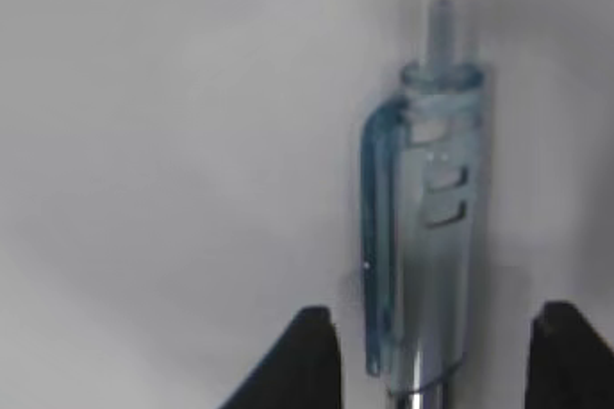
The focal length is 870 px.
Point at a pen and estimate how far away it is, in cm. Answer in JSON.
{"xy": [431, 342], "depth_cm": 12.3}
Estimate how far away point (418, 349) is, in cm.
12.4
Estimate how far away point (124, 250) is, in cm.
13.1
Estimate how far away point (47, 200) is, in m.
0.13
